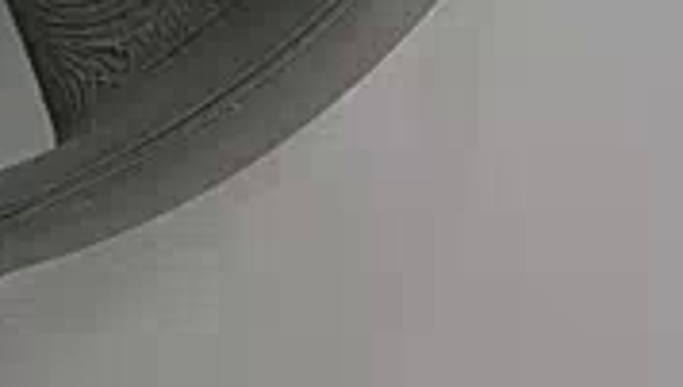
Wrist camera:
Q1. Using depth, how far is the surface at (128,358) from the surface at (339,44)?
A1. Around 15.3 cm

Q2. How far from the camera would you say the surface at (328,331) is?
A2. Around 23.4 cm

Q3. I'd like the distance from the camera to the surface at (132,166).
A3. Around 11.0 cm

